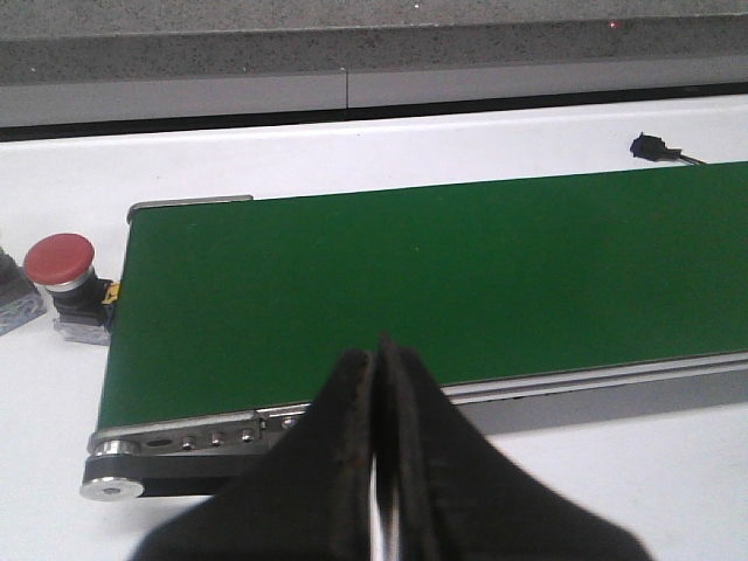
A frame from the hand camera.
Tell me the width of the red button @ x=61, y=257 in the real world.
Around 37 millimeters
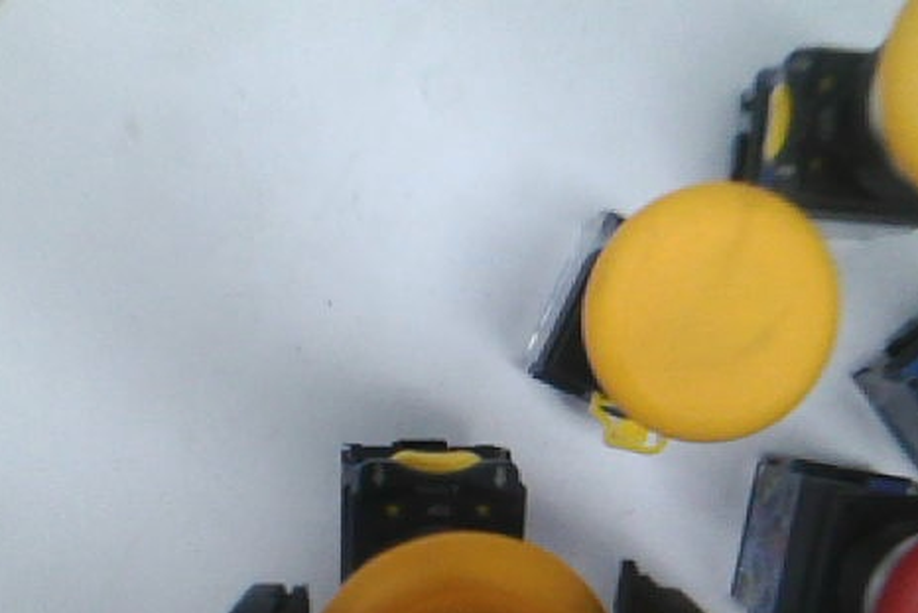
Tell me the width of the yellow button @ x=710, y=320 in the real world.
Around 38 millimeters
